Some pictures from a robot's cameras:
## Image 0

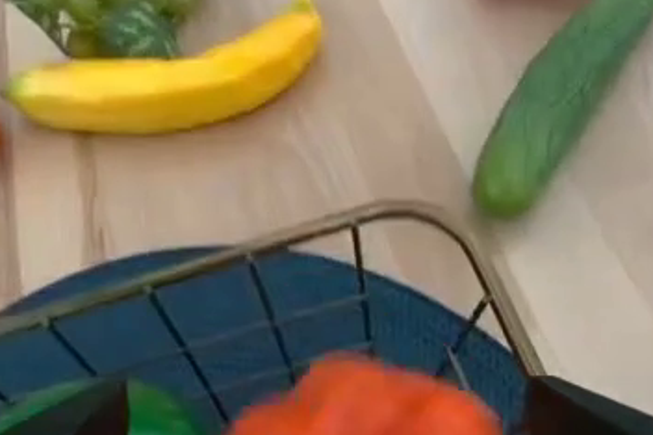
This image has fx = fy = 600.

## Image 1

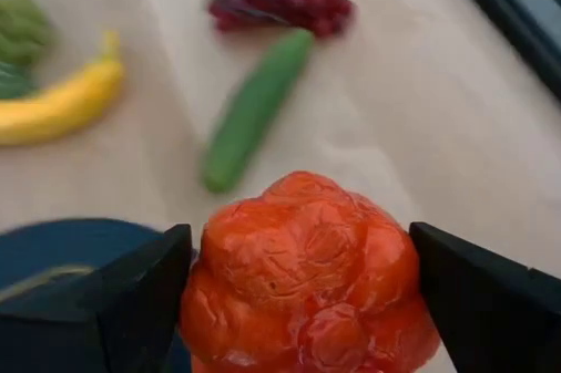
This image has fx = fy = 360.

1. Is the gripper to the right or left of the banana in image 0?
Right.
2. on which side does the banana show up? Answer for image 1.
Left.
